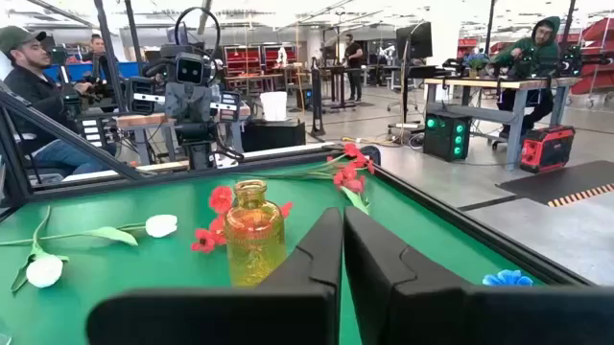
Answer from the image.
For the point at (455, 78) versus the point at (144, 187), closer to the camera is the point at (144, 187).
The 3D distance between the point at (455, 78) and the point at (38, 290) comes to 135.8 inches.
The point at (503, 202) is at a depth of 91.7 inches.
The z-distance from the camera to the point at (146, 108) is 20.5 inches.
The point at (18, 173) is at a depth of 24.5 inches.
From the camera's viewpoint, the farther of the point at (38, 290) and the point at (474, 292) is the point at (38, 290).
